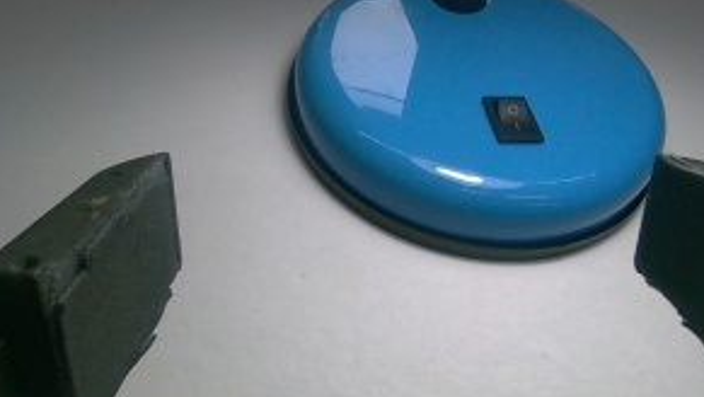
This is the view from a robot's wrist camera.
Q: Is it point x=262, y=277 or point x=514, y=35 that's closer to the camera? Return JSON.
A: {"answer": "point x=262, y=277"}
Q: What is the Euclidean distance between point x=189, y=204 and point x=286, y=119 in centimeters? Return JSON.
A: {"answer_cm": 5.0}
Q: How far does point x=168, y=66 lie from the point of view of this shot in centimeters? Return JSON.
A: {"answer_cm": 21.2}
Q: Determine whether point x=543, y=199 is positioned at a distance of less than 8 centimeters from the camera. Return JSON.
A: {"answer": false}
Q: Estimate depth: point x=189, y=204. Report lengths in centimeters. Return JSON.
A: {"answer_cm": 17.1}
